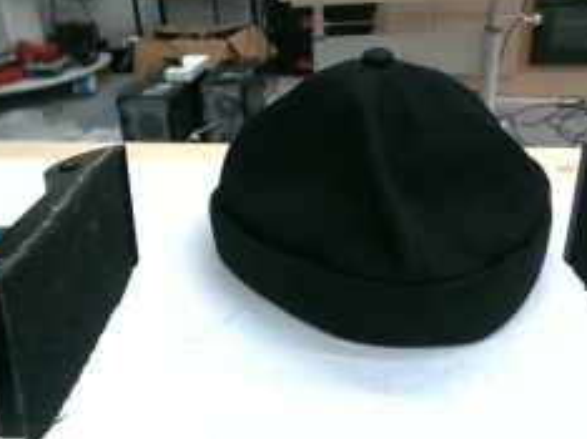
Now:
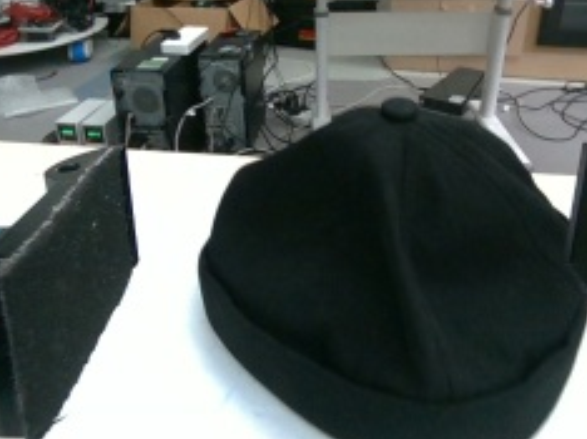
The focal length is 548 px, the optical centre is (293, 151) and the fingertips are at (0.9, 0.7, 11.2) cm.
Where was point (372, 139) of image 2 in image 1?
[355, 79]
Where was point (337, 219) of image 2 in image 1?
[327, 148]
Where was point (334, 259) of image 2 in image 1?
[326, 182]
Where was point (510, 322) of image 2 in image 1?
[479, 227]
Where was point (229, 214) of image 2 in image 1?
[235, 160]
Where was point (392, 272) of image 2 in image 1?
[375, 184]
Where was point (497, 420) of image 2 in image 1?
[471, 299]
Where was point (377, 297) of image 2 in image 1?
[363, 207]
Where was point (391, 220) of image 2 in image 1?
[372, 141]
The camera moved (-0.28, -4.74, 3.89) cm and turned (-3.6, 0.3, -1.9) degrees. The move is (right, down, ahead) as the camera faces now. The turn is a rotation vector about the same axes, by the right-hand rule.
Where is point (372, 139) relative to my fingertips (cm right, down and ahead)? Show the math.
In image 1: (355, 79)
Lens distortion: small
With the camera's turn undone = (355, 79) rotated by (3.6, -0.3, 1.9) degrees = (356, 46)
Disparity in y = 46 - 139 = -93 px
Pixels from centre = 46 - 151 = -105 px
Depth = (focal length * move down - pixels from centre * move ahead) / disparity = (548 * (-4.74) - (-105) * 3.89) / (-93) = (-2597.52 - (-408.45)) / (-93) = -2189.07 / (-93) = 23.5 cm
Right of the camera = (x - centre x) * depth / focal length = (372 - 293) * 23.5 / 548 = 3.4 cm
Down from the camera = (y - centre y) * depth / focal length = (139 - 151) * 23.5 / 548 = -0.5 cm
Offset = (right, down, depth) - fingertips = (3.4, -0.5, 23.5) - (0.9, 0.7, 11.2) = (2.5, -1.2, 12.3) cm
Between the fingers? no
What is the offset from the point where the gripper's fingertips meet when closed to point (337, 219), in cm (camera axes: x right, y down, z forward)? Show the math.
In image 1: (327, 148)
Lens distortion: small
With the camera's turn undone = (327, 148) rotated by (3.6, -0.3, 1.9) degrees = (325, 115)
Disparity in y = 115 - 219 = -104 px
Pixels from centre = 115 - 151 = -36 px
Depth = (focal length * move down - pixels from centre * move ahead) / disparity = (548 * (-4.74) - (-36) * 3.89) / (-104) = (-2597.52 - (-140.04)) / (-104) = -2457.48 / (-104) = 23.6 cm
Right of the camera = (x - centre x) * depth / focal length = (337 - 293) * 23.6 / 548 = 1.9 cm
Down from the camera = (y - centre y) * depth / focal length = (219 - 151) * 23.6 / 548 = 2.9 cm
Offset = (right, down, depth) - fingertips = (1.9, 2.9, 23.6) - (0.9, 0.7, 11.2) = (1.0, 2.2, 12.4) cm
Between the fingers? no
